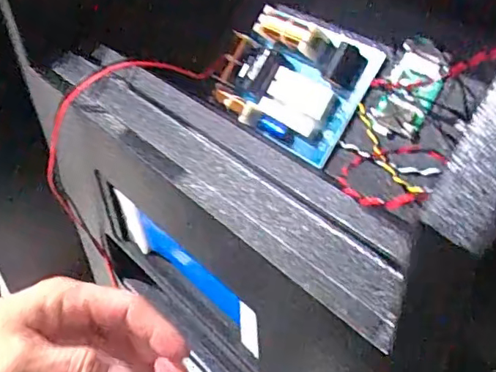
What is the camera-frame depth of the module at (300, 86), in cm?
50.7
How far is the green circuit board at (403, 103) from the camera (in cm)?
44.4
